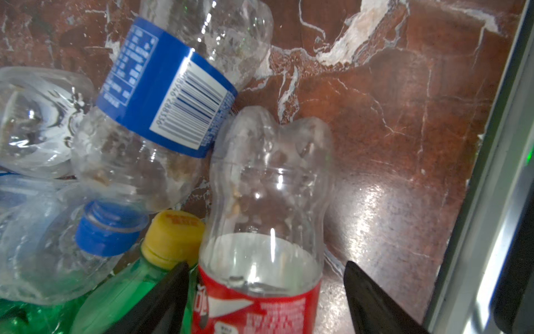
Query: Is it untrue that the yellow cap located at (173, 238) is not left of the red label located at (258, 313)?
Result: Yes.
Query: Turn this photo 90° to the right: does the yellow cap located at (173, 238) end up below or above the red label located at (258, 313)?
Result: Above.
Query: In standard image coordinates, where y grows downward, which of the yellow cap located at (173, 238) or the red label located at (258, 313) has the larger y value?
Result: The red label.
